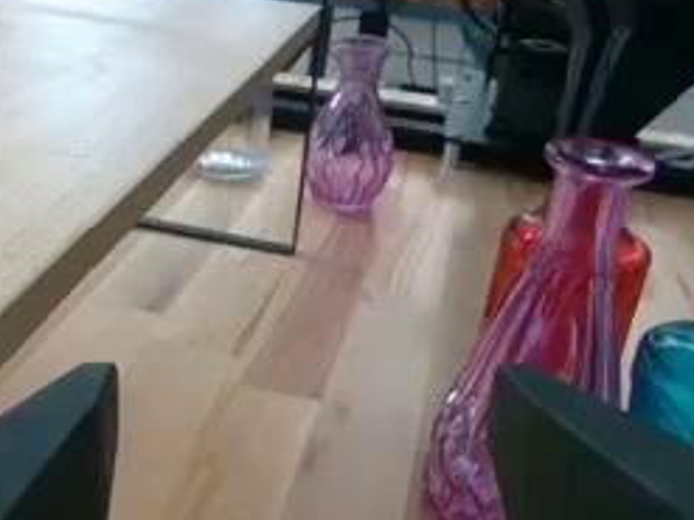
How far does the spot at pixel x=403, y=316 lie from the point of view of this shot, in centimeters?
49.7
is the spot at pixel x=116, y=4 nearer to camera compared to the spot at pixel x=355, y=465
no
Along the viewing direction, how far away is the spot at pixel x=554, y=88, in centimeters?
72.4
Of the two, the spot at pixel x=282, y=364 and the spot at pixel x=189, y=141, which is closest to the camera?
spot at pixel x=189, y=141
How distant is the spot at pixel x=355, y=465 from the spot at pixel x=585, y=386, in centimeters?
10.7
